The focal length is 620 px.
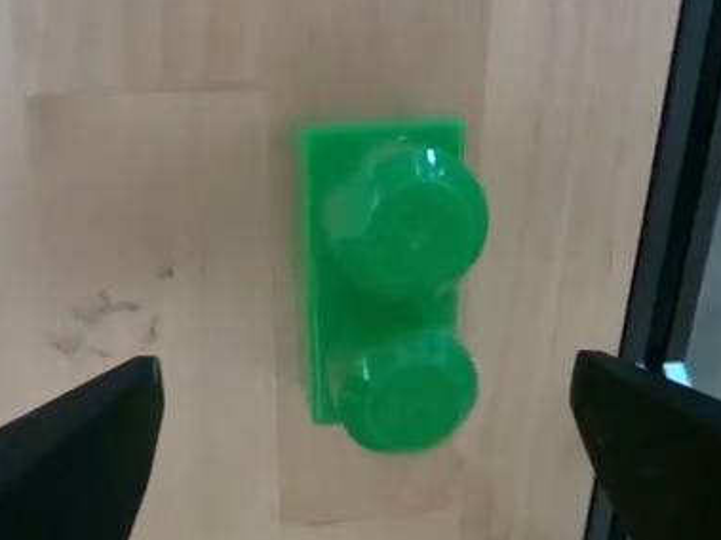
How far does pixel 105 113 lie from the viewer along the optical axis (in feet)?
0.406

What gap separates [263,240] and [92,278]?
0.040 metres

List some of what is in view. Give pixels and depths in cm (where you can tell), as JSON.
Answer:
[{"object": "green two-stud block", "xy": [387, 284]}, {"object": "black frame rail", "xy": [672, 217], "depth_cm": 17.0}]

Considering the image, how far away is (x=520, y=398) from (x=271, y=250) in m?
0.084

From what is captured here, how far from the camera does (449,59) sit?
0.140m

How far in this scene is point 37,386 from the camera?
0.139 meters

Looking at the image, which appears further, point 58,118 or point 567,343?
point 567,343

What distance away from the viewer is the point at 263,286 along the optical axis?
146 mm

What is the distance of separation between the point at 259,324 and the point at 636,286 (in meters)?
0.103

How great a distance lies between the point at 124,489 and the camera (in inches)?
3.46

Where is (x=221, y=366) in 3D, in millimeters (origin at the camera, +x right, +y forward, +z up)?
(-34, 149, -24)

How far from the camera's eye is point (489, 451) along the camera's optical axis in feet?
0.593

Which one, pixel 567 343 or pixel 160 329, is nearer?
pixel 160 329

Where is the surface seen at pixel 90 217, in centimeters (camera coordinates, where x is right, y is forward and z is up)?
(-5.9, 13.0, 1.1)

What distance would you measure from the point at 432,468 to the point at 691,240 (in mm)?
94

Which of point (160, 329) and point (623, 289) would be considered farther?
point (623, 289)

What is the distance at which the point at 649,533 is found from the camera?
3.44 inches

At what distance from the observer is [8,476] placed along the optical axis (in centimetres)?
6.2
